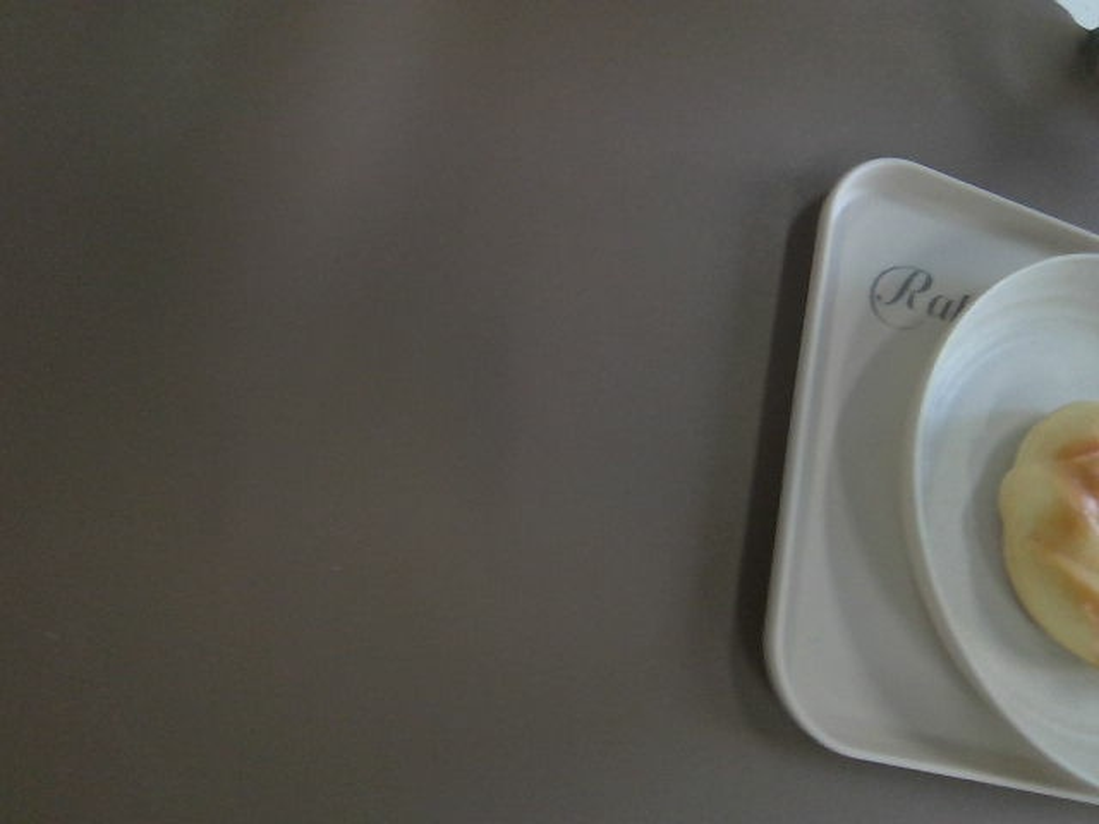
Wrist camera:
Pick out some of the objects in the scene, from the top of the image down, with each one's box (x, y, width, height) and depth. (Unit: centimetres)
white rectangular tray: [766, 160, 333, 643], 29.1 cm
white bowl: [902, 254, 197, 532], 33.0 cm
bread bun: [999, 402, 100, 262], 30.2 cm

